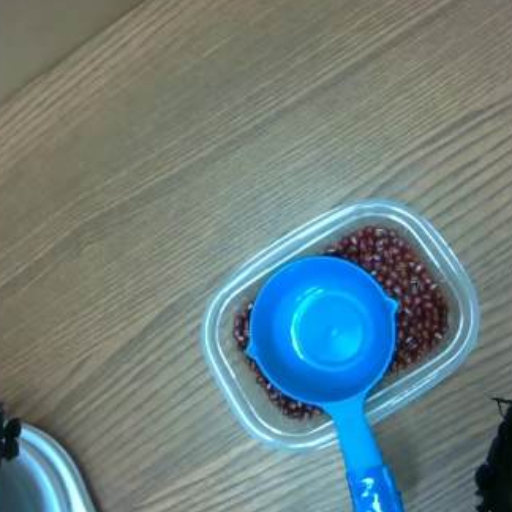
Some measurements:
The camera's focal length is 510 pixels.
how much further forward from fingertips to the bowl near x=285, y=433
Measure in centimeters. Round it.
16 cm
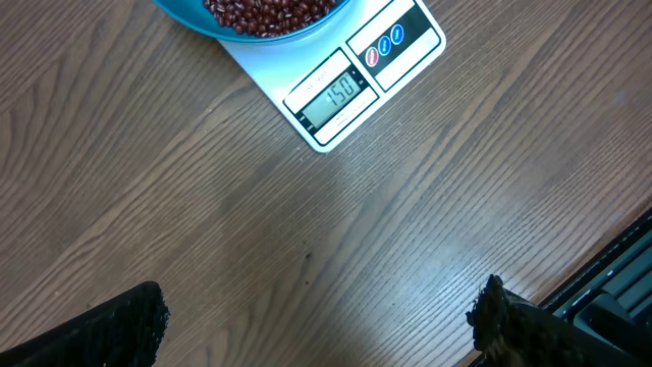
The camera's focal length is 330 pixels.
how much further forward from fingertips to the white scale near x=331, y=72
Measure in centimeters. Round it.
23 cm
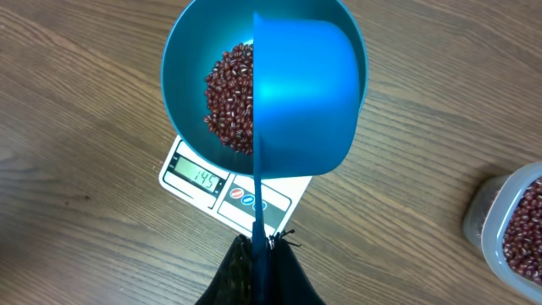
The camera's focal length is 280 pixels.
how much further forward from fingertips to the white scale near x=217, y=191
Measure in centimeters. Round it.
19 cm
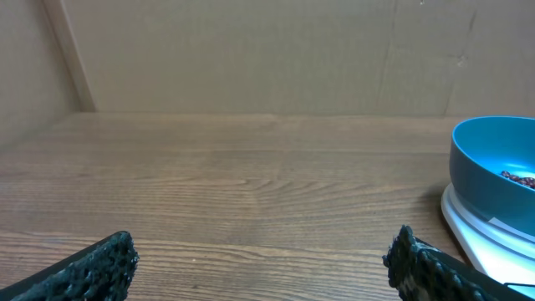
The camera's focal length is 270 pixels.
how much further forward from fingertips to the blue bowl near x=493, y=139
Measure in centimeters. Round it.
23 cm
